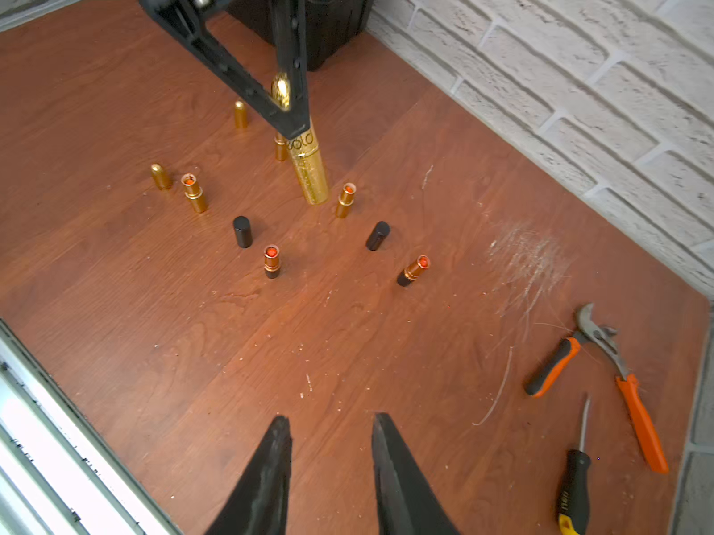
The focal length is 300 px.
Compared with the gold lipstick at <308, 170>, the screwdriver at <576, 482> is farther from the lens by 7.5 inches.
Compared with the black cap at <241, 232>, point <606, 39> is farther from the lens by 3.4 inches.
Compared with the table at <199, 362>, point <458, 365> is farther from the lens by 3.0 inches.
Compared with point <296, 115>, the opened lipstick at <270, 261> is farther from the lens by 7.5 inches.
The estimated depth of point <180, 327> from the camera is 13.2 inches.
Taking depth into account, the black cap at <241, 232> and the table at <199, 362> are 5.8 inches apart.
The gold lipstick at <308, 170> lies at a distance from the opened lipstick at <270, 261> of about 7.3 inches.
